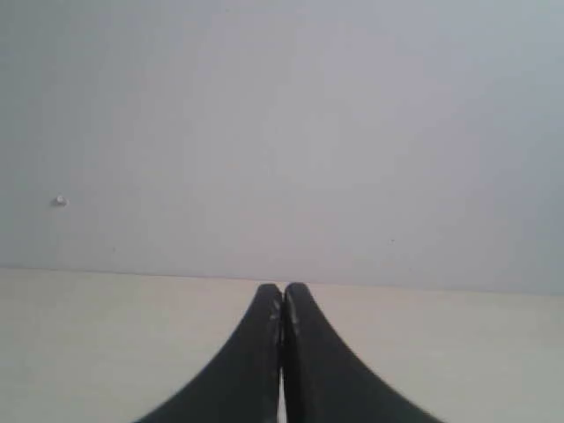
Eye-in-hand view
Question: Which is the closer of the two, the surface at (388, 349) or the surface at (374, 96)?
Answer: The surface at (388, 349)

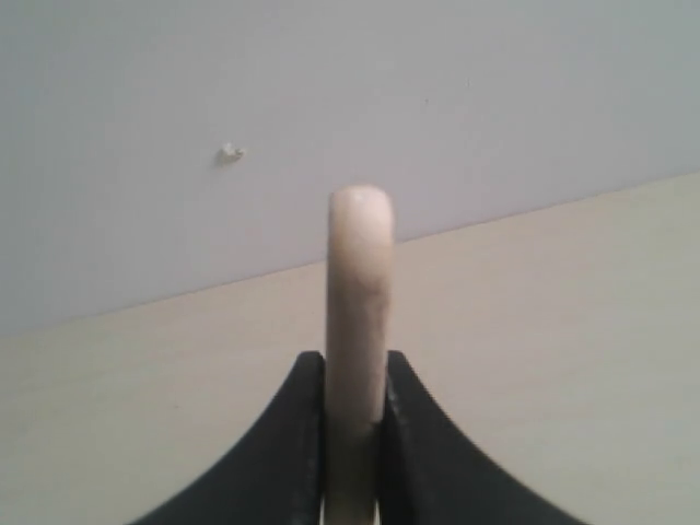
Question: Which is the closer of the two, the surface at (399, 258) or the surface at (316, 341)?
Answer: The surface at (316, 341)

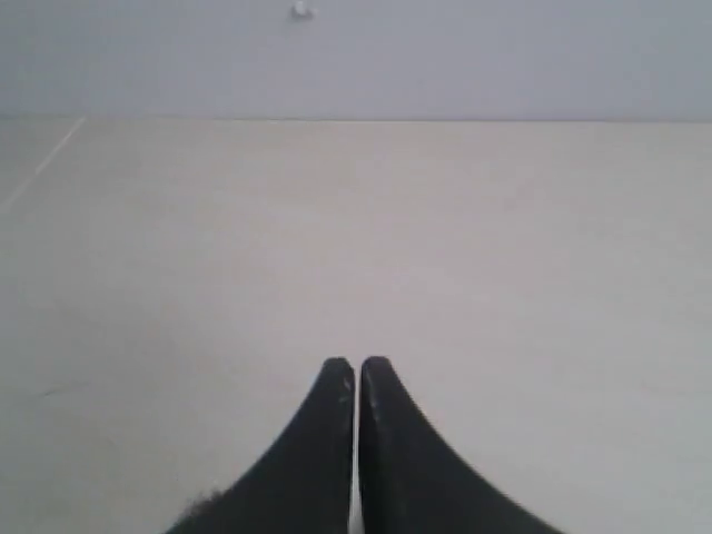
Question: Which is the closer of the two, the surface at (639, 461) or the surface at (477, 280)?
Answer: The surface at (639, 461)

